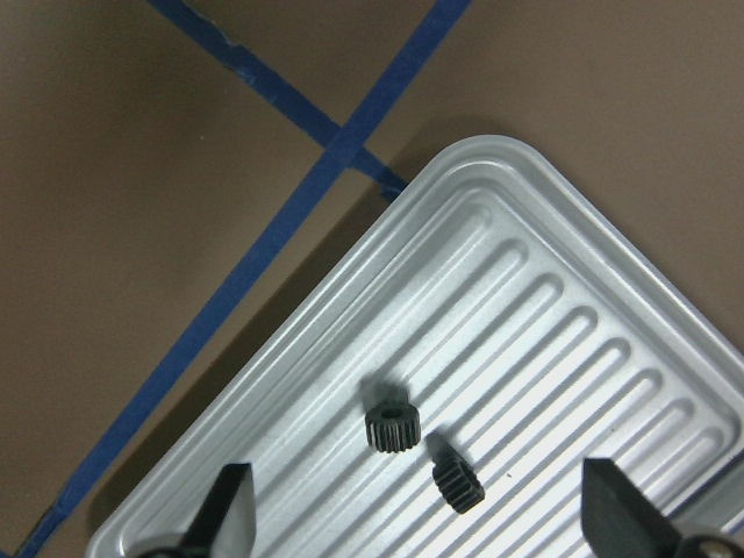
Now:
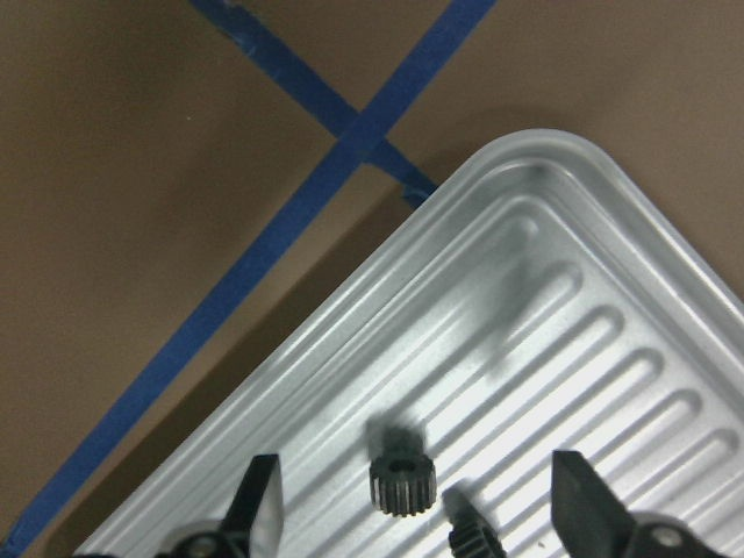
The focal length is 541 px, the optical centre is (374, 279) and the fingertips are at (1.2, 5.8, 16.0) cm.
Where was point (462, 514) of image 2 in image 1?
[442, 453]
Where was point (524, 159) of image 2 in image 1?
[475, 159]
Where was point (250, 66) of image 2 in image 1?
[252, 94]
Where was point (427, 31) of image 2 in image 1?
[392, 61]
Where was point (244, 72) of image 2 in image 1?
[247, 99]
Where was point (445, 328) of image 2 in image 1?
[420, 299]
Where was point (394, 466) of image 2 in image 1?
[385, 414]
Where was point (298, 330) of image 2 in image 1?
[299, 308]
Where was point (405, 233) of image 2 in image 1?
[383, 222]
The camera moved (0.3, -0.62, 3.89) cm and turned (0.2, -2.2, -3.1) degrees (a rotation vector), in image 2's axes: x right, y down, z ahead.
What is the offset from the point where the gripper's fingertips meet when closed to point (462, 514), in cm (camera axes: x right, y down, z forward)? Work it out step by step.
Same point in image 1: (442, 453)
Lens distortion: small
Without the rotation = (442, 453) rotated by (-0.2, 2.2, 3.1) degrees = (454, 460)
Disparity in y = 460 − 514 = -54 px
Pixels from centre = 460 − 279 = 181 px
Depth = (focal length × move down − pixels from centre × move ahead) / disparity = (541 × (-0.62) − 181 × 3.89) / (-54) = (-335.42 − 704.09) / (-54) = -1039.51 / (-54) = 19.3 cm
Right of the camera = (x − centre x) × depth / focal length = (462 − 374) × 19.3 / 541 = 3.1 cm
Down from the camera = (y − centre y) × depth / focal length = (514 − 279) × 19.3 / 541 = 8.4 cm
From the fingertips = (right, down, depth) − fingertips = (3.1, 8.4, 19.3) − (1.2, 5.8, 16.0) = (1.9, 2.6, 3.3) cm
Is that point where the fingertips would close? no
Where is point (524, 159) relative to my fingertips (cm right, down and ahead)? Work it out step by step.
Same point in image 1: (475, 159)
Lens distortion: small
Without the rotation = (475, 159) rotated by (-0.2, 2.2, 3.1) degrees = (503, 166)
Disparity in x = 503 − 524 = -21 px
Pixels from centre = 503 − 374 = 129 px
Depth = (focal length × move right − pixels from centre × move ahead) / disparity = (541 × 0.3 − 129 × 3.89) / (-21) = (162.3 − 501.81) / (-21) = -339.51 / (-21) = 16.2 cm
Right of the camera = (x − centre x) × depth / focal length = (524 − 374) × 16.2 / 541 = 4.5 cm
Down from the camera = (y − centre y) × depth / focal length = (159 − 279) × 16.2 / 541 = -3.6 cm
From the fingertips = (right, down, depth) − fingertips = (4.5, -3.6, 16.2) − (1.2, 5.8, 16.0) = (3.3, -9.4, 0.2) cm
Is that point where the fingertips would close? no
